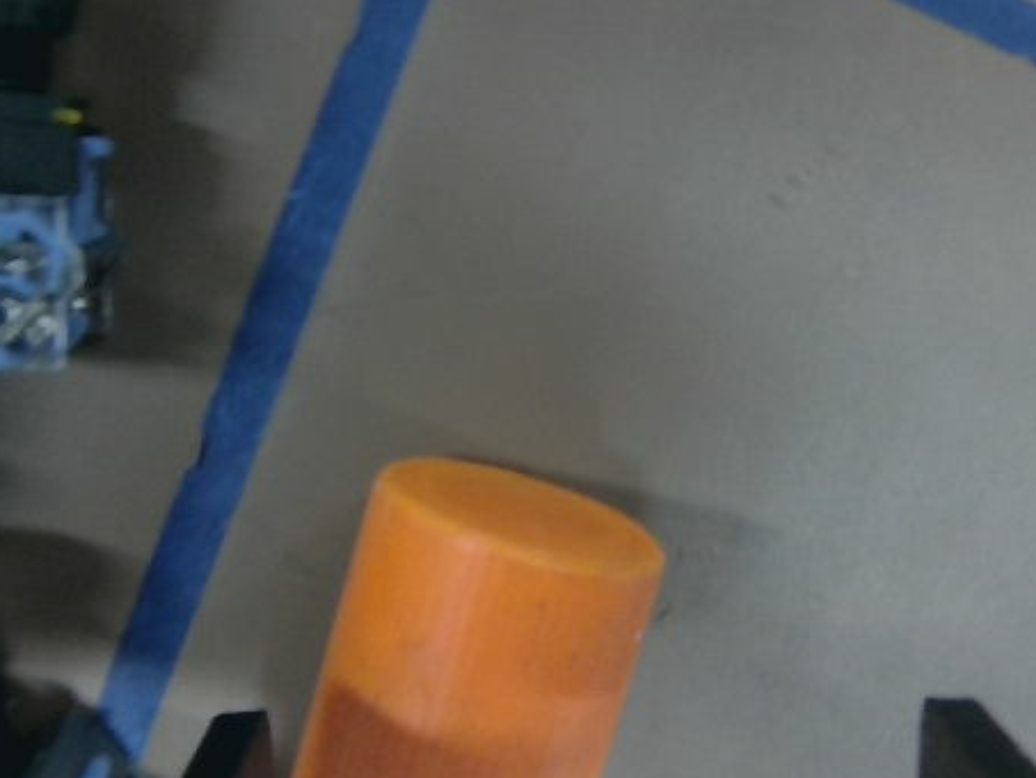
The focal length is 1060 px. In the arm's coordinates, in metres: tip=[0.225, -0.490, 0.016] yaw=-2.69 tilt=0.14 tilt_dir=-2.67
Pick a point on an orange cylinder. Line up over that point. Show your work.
Orange cylinder: at (463, 680)
Where the gripper would land: (587, 730)
Error right in the image ≈ -0.019 m
Error up in the image ≈ 0.014 m
Image right, in the arm's axes = (cos(yaw), sin(yaw)) = (cos(-2.69), sin(-2.69)) = (-0.900, -0.436)
Image up, in the arm's axes = (-sin(yaw), cos(yaw)) = (0.436, -0.900)
Move = error right · image right + error up · image up = -0.019 · (-0.900, -0.436) + 0.014 · (0.436, -0.900) = (0.023, -0.004) m
Target = tip + move = (0.225, -0.490) + (0.023, -0.004) = (0.248, -0.494) m
Distance to move = √(0.023² + (-0.004)²) = 0.023 m
Lined up to begin with (within 0.02 m)? 0.023 ≥ 0.02, so no
